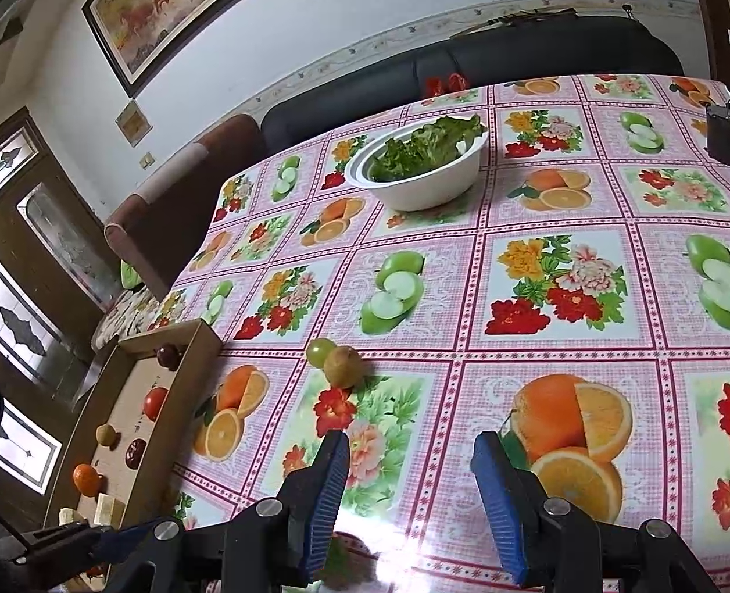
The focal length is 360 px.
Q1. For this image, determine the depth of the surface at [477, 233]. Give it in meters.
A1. 0.283 m

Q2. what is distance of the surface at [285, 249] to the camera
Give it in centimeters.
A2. 41.9 cm

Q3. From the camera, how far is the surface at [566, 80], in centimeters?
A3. 37.1 cm

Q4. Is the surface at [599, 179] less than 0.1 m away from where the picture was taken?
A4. No

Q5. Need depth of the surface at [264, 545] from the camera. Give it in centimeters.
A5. 6.1 cm

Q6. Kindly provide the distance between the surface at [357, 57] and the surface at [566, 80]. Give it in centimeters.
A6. 137.8 cm

